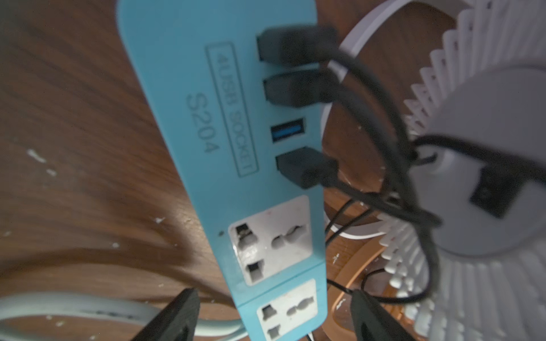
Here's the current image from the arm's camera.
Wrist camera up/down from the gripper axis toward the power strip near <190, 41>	up
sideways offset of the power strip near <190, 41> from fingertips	left 2.1 centimetres
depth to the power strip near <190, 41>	5.0 centimetres
